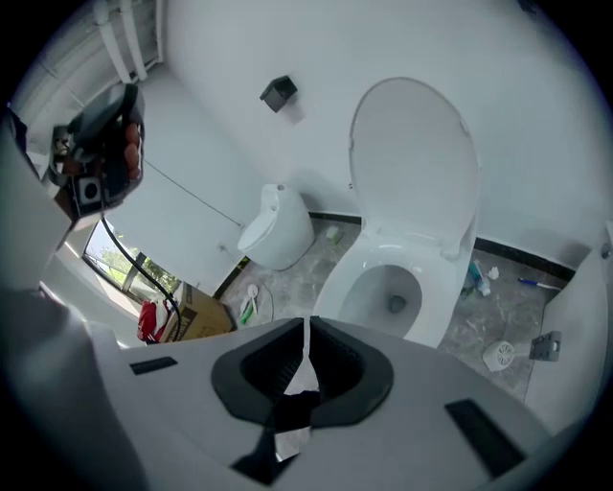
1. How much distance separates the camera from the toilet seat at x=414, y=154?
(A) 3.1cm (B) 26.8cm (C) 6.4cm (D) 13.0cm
B
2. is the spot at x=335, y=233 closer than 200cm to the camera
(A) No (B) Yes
B
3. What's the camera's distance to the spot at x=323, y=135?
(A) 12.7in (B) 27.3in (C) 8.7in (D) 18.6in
B
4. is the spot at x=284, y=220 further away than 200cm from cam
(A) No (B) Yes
A
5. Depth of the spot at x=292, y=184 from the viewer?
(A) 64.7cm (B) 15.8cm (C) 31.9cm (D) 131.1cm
D
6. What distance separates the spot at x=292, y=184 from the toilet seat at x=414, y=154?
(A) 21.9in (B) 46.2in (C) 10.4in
B
